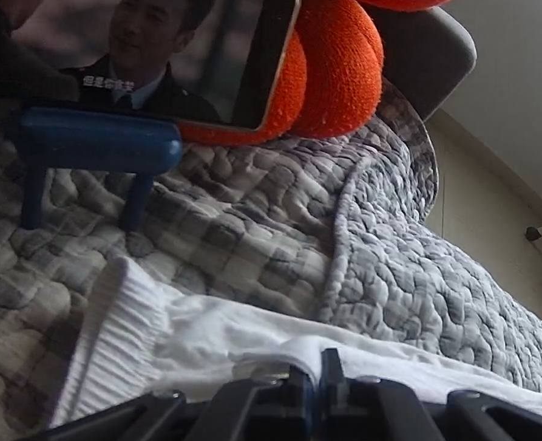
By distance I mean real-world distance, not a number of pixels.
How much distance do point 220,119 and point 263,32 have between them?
4.7 centimetres

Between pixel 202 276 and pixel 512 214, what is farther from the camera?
pixel 512 214

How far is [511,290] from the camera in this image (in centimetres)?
131.5

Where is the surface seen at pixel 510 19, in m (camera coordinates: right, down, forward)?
(1.017, -0.900, 1.638)

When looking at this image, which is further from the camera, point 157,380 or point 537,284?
point 537,284

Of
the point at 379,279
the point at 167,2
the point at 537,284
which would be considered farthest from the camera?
the point at 537,284

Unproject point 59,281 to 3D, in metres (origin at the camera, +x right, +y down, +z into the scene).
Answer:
(-0.094, 0.025, 0.183)

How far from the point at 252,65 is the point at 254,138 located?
0.07 metres

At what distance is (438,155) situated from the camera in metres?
1.78

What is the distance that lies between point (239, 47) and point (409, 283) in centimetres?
16.4

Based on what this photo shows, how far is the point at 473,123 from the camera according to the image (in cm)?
193.5

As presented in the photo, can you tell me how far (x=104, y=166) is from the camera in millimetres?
181

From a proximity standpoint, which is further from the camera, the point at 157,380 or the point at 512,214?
the point at 512,214

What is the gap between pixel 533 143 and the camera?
73.60 inches

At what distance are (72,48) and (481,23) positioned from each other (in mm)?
1989

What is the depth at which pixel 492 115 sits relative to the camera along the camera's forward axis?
1883 millimetres

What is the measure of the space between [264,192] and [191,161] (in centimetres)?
5.1

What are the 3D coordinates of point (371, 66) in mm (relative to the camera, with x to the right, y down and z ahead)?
(77, -121, 334)

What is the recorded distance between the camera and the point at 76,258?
0.641 feet

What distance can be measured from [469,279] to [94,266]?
25.3 cm

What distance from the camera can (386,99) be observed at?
520mm

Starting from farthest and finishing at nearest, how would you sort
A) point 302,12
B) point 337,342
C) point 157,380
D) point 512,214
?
1. point 512,214
2. point 302,12
3. point 337,342
4. point 157,380

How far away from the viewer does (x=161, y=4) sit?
0.18m
